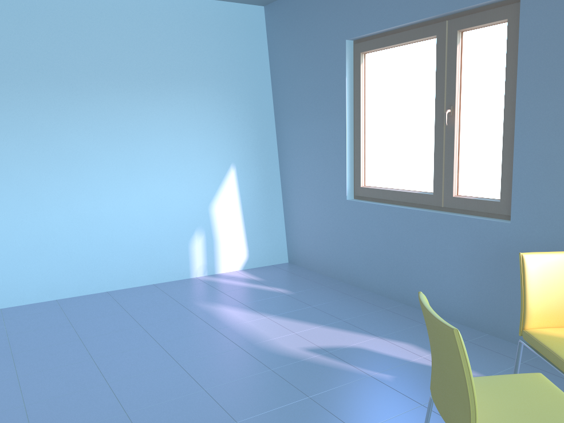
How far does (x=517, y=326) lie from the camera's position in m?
2.97

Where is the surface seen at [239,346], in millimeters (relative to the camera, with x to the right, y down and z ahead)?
(-255, 810, 3052)

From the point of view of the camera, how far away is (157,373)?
2.72 metres

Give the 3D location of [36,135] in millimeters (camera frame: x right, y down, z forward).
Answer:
(-1877, -583, 3878)

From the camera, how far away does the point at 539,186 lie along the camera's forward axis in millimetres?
2772

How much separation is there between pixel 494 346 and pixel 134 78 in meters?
3.40

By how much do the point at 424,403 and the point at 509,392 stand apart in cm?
73

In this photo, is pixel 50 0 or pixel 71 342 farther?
pixel 50 0

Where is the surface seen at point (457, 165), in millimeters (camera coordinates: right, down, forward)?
(1149, -299, 3330)

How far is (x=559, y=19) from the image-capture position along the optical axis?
260 centimetres

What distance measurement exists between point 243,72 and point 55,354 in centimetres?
300

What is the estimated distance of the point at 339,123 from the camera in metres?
4.16

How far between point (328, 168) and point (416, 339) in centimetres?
175

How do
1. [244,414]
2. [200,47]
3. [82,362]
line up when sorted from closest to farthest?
1. [244,414]
2. [82,362]
3. [200,47]

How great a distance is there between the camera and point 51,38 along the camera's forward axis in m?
3.95

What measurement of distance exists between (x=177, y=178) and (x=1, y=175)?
4.46 ft

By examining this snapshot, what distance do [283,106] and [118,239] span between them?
1.95 meters

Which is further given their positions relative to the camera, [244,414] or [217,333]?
[217,333]

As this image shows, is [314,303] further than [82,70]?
No

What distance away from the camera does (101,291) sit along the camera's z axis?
165 inches

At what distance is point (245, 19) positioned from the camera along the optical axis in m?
4.85

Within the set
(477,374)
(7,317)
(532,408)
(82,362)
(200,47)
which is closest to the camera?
(532,408)

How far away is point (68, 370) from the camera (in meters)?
2.78
